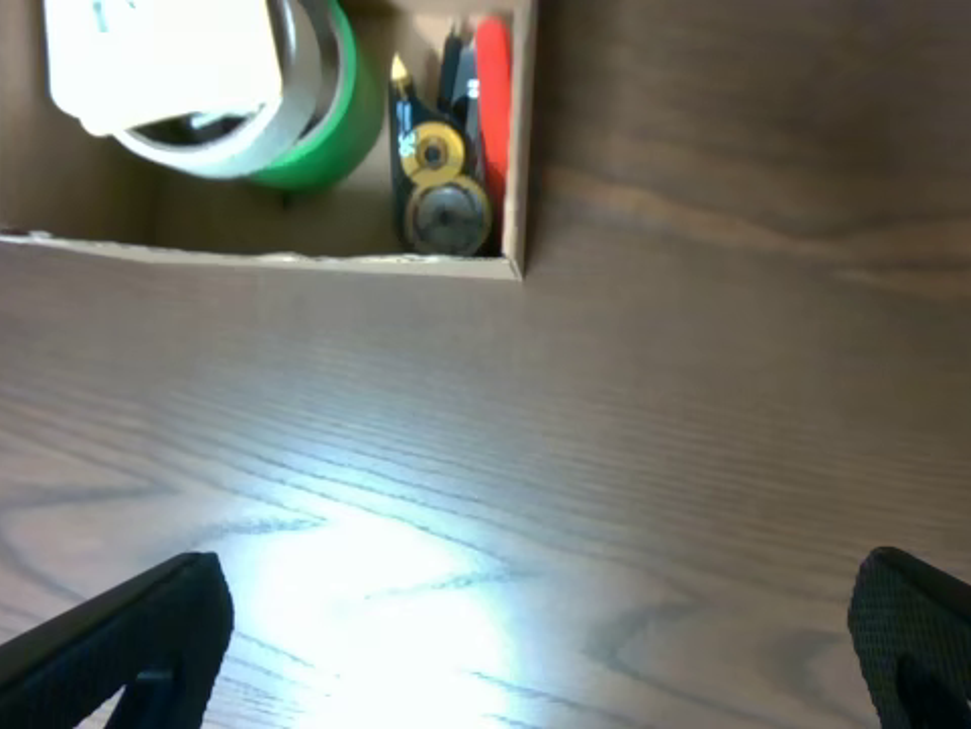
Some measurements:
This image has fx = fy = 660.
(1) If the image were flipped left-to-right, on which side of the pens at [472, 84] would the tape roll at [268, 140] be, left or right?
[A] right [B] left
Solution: [A]
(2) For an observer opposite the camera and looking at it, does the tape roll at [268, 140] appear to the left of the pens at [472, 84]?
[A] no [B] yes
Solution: [A]
